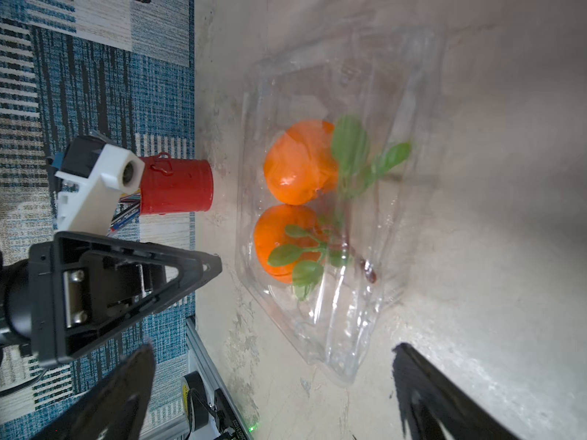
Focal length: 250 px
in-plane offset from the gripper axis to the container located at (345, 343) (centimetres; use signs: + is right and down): (6.1, 10.1)
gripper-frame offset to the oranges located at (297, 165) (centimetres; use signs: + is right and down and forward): (1.6, -3.9, 11.7)
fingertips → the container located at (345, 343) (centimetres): 14.6
